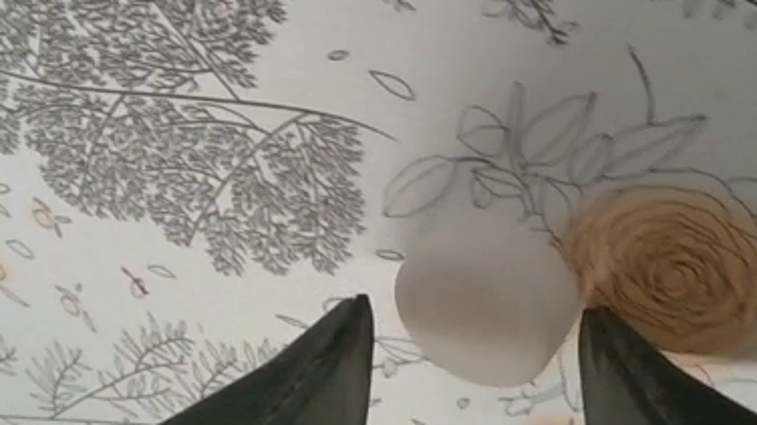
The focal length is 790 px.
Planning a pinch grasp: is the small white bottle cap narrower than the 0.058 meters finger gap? Yep
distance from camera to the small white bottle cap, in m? Approximately 0.140 meters.
